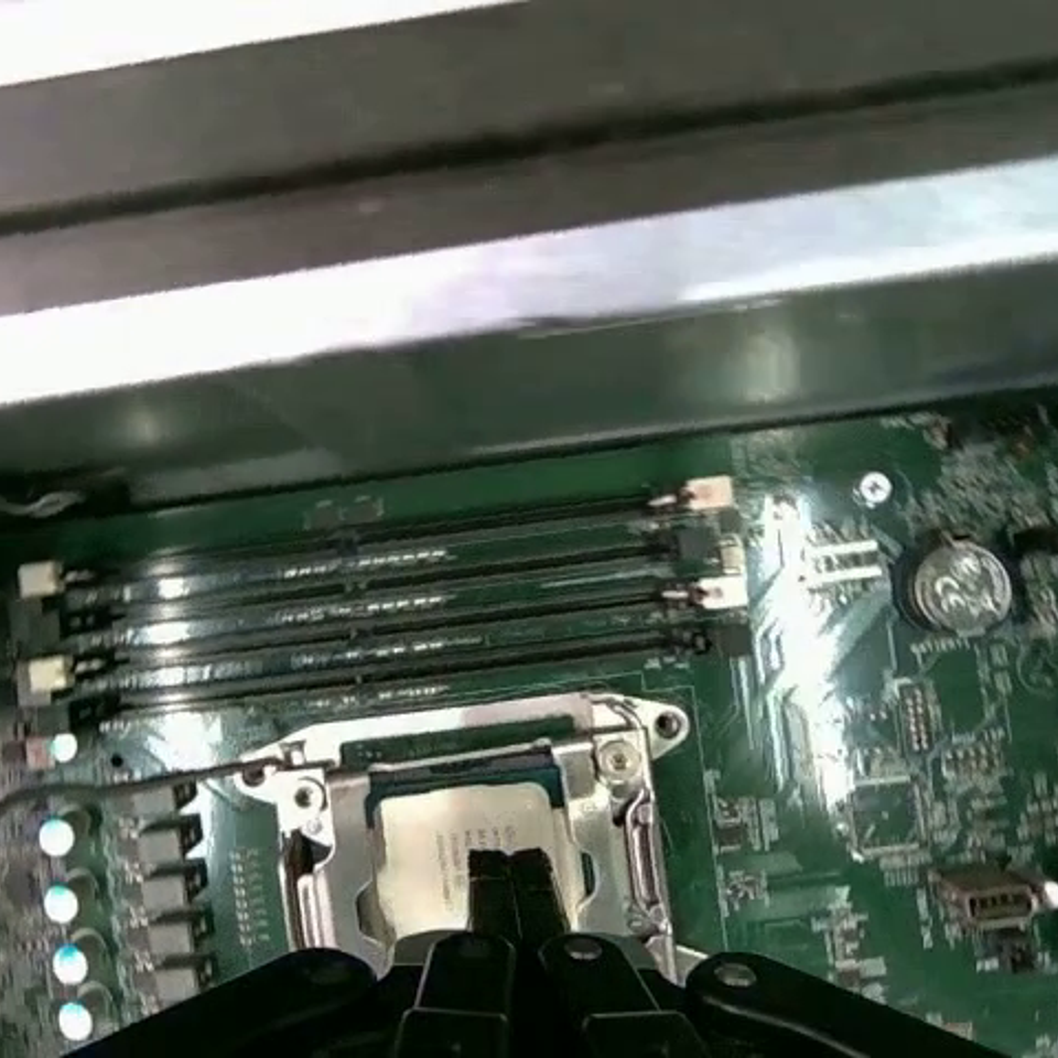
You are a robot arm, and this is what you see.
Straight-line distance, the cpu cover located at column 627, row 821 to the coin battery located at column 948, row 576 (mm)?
88 millimeters
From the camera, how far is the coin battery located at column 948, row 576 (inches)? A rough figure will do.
7 inches
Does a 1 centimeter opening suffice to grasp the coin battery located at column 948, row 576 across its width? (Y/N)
N
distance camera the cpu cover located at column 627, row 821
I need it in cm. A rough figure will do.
19 centimeters
